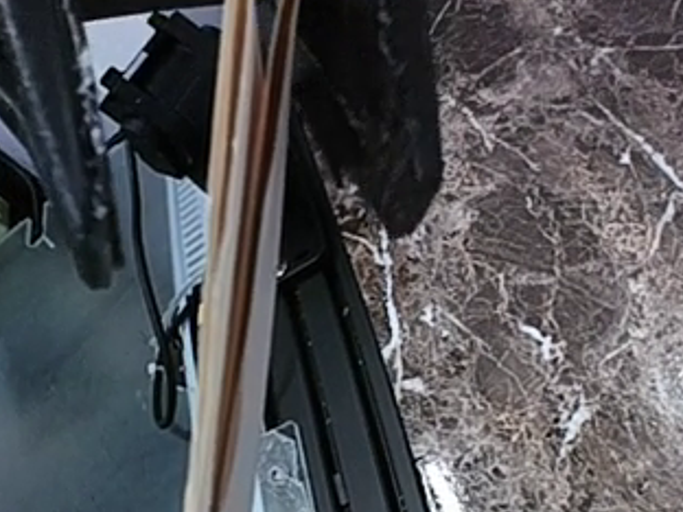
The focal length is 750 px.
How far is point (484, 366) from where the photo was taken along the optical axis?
376mm

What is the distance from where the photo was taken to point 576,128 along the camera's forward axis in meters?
0.429

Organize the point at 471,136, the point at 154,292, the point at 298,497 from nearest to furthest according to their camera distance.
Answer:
the point at 298,497 → the point at 471,136 → the point at 154,292

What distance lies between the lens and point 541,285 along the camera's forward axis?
38.5cm

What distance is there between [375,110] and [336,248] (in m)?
0.386

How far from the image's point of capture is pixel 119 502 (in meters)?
0.447

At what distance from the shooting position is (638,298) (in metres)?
0.352

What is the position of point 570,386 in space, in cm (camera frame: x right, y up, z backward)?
(11.1, -5.9, -34.6)

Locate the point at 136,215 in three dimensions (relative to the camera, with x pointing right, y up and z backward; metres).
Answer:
(-0.168, 0.035, -0.604)

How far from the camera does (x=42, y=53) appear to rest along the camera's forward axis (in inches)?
2.96

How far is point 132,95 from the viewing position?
0.425 m

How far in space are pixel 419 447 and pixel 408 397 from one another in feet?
0.099

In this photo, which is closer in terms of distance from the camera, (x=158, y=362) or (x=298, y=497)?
(x=298, y=497)

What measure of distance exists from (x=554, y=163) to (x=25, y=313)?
0.470 meters

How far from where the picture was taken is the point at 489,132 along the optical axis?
1.520ft

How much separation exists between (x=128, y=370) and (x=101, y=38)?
0.762 ft

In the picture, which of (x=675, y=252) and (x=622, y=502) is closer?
(x=622, y=502)

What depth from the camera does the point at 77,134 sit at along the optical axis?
3.01 inches

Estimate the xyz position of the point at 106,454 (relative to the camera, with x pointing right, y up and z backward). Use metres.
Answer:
(-0.158, -0.134, -0.478)

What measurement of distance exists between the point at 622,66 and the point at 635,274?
0.481 ft

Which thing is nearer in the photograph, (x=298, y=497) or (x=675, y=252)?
(x=675, y=252)

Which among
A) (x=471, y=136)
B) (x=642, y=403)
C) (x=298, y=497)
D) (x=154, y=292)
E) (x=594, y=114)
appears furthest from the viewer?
(x=154, y=292)

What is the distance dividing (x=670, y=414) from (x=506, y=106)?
8.93 inches
